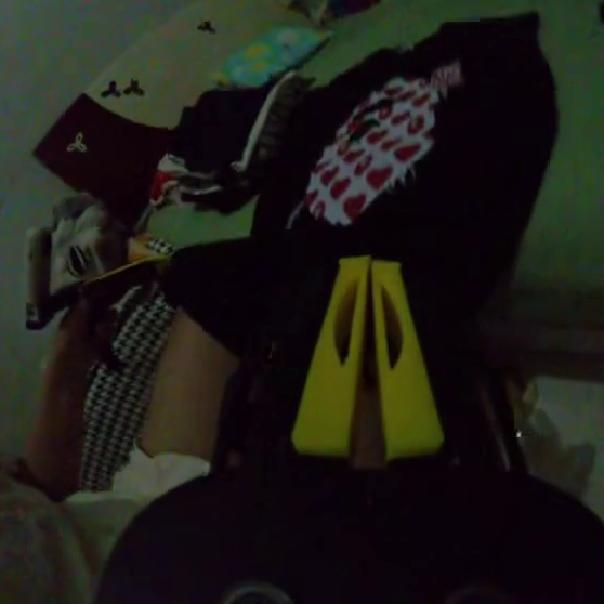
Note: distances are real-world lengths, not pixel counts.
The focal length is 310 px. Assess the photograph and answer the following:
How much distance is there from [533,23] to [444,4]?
1.967 feet

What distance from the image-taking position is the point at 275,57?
119.4 centimetres

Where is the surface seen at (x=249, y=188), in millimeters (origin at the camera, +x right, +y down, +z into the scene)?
(-135, -267, 713)

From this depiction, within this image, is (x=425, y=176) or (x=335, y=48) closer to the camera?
(x=425, y=176)

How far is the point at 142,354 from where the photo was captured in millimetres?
952

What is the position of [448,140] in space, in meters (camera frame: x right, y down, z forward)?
(0.195, -0.226, 0.352)

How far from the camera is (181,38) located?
3.956ft

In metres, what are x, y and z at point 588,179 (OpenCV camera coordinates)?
(0.289, -0.125, 0.204)

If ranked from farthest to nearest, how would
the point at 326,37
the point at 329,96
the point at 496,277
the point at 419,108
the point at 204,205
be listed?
the point at 326,37
the point at 204,205
the point at 329,96
the point at 419,108
the point at 496,277

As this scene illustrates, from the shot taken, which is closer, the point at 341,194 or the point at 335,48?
the point at 341,194

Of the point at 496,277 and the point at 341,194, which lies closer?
the point at 496,277

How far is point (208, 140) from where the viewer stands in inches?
28.46

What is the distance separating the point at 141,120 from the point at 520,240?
156.1cm

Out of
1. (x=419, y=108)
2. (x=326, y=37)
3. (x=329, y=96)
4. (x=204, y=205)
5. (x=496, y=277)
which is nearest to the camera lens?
(x=496, y=277)

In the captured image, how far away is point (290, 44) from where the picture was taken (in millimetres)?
1220

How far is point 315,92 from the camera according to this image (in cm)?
76.9

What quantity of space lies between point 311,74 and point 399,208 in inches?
39.30

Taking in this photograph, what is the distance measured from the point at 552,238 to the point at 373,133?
37.2cm

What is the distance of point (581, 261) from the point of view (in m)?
0.217

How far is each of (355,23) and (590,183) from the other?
165.5 centimetres

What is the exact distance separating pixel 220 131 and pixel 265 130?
133 millimetres

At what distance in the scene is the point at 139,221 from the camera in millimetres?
1262

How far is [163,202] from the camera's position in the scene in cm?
120.5
